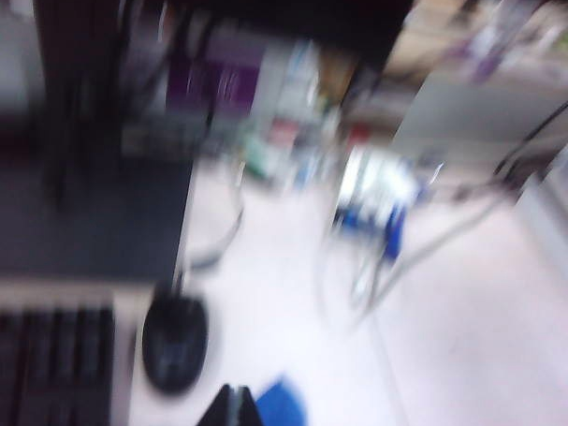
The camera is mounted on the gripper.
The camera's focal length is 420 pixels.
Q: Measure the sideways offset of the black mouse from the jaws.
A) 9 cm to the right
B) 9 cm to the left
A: B
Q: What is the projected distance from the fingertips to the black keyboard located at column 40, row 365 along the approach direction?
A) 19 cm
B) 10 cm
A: A
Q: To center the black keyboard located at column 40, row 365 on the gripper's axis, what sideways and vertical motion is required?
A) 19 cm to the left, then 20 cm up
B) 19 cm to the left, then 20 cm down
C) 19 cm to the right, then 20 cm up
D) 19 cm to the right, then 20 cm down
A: B
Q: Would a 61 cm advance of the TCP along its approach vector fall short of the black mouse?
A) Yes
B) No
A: B
